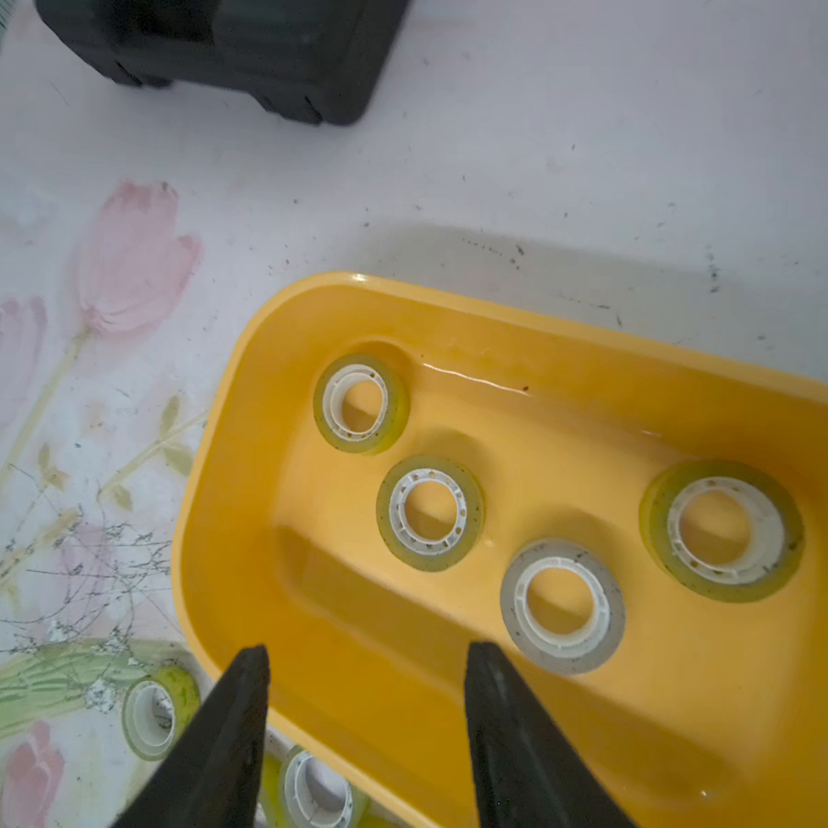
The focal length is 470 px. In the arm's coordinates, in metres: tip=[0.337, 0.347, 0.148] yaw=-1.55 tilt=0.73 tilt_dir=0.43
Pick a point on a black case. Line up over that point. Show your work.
Black case: at (301, 53)
Spot straight below the gripper: (457, 578)
Gap right in the image ≈ -0.060 m
Gap up in the image ≈ 0.234 m
Image right, in the arm's axes = (cos(yaw), sin(yaw)) = (cos(-1.55), sin(-1.55)) = (0.021, -1.000)
Image up, in the arm's axes = (-sin(yaw), cos(yaw)) = (1.000, 0.021)
Move = gap right · image right + gap up · image up = -0.060 · (0.021, -1.000) + 0.234 · (1.000, 0.021) = (0.233, 0.065) m
Target = tip + move = (0.337, 0.347) + (0.233, 0.065) = (0.570, 0.412) m
Length of the move = √(0.233² + 0.065²) = 0.242 m
Lined up before the move (within 0.02 m)? 0.242 ≥ 0.02, so no
